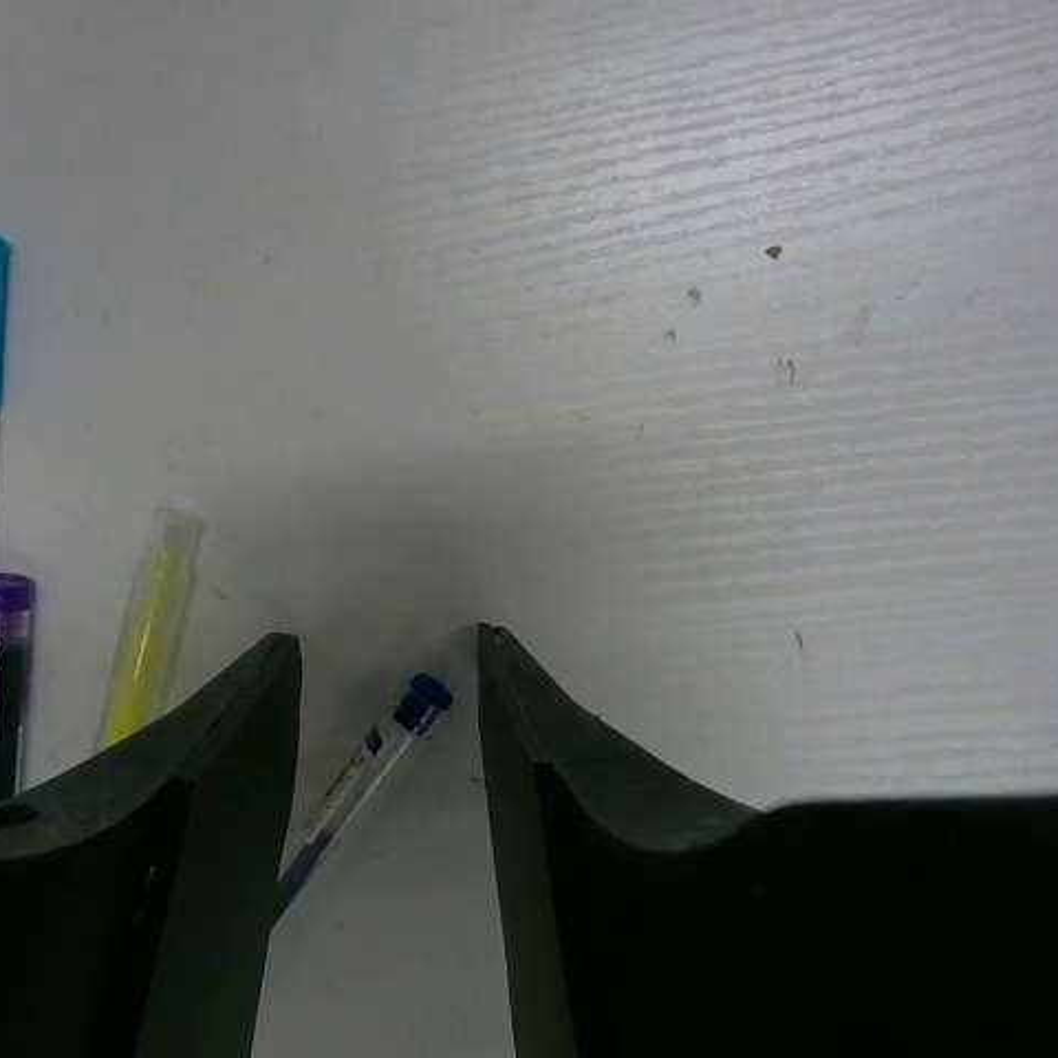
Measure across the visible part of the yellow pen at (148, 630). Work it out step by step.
Real size ≈ 1.2 cm
Opposite edges: (121, 625), (182, 638)
Size in the image = √((182 - 121)² + (638 - 625)²) = 62 px
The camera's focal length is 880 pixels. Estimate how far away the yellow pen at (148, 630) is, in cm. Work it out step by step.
Depth = focal length · real size / size in the image = 880 · 1.2 / 62 = 17.0 cm
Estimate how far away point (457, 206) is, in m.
0.137
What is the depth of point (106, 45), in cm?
14.0
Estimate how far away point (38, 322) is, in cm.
15.1
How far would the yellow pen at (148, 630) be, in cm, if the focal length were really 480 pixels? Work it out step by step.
Depth = focal length · real size / size in the image = 480 · 1.2 / 62 = 9.3 cm
